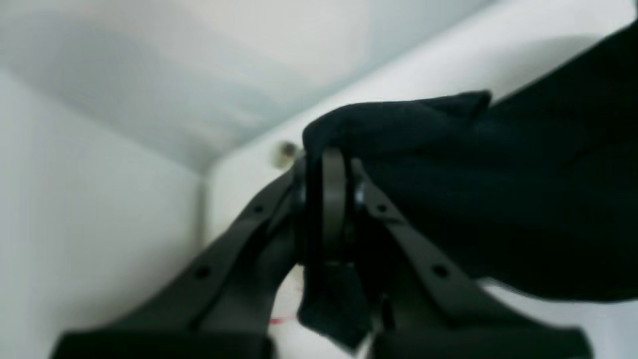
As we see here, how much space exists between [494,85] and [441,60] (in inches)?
4.45

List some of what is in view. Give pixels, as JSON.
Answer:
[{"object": "T-shirt", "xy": [448, 199]}]

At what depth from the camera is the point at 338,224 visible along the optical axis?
95mm

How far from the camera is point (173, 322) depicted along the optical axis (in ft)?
0.164

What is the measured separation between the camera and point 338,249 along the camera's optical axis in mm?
98

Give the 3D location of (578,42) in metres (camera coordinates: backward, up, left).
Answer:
(-0.360, 0.190, -0.345)

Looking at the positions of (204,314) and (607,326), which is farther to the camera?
(607,326)

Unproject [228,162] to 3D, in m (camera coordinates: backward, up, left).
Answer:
(-0.705, 0.051, 0.251)

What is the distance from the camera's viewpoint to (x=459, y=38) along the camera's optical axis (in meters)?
0.473

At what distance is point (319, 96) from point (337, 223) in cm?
54.6

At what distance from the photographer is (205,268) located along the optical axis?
6.4cm

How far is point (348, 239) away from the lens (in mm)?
98

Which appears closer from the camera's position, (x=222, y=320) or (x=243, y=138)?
(x=222, y=320)

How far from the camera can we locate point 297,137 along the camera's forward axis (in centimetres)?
59.8

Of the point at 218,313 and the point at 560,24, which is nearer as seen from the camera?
the point at 218,313

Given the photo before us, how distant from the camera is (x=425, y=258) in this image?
6.6cm

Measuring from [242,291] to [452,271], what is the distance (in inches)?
2.00

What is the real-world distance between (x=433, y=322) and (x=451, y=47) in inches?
20.99
